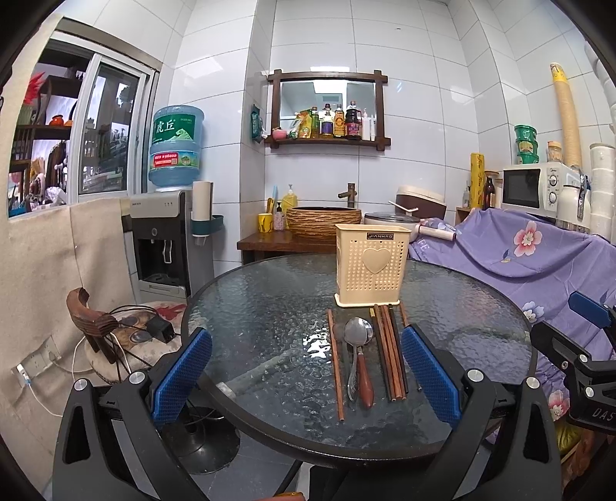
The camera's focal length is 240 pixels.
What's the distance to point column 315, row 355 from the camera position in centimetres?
31.0 cm

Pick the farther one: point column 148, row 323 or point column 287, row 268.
Point column 287, row 268

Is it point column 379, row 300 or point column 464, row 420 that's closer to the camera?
Point column 464, row 420

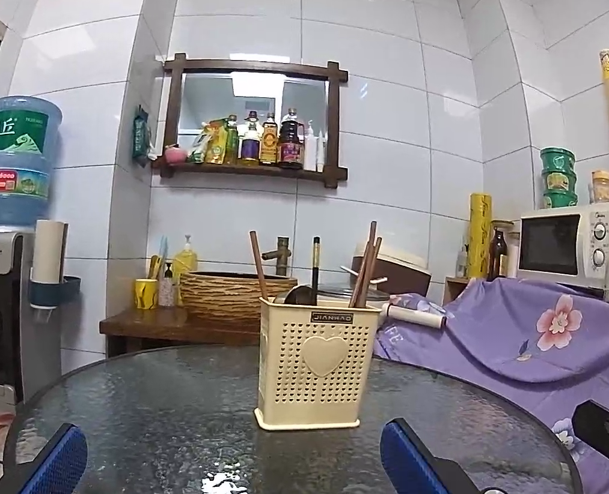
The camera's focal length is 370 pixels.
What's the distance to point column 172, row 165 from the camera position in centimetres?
134.9 cm

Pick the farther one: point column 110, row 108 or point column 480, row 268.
Point column 480, row 268

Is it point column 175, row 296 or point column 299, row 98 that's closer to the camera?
Point column 175, row 296

